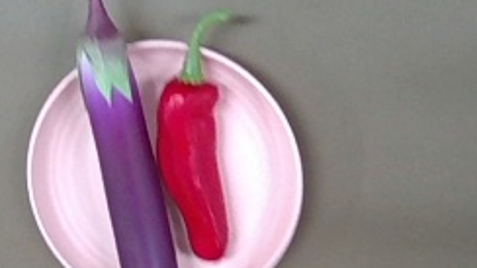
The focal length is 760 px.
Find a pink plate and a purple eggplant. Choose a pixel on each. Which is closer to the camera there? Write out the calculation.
Pink plate: pixel (260, 169), depth: about 54.1 cm
Purple eggplant: pixel (110, 89), depth: about 48.7 cm
Comparison: 48.7 < 54.1
Answer: purple eggplant
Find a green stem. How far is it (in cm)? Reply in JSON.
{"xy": [192, 75], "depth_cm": 50.0}
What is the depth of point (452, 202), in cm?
53.2
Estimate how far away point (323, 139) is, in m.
0.536
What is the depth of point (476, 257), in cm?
54.1
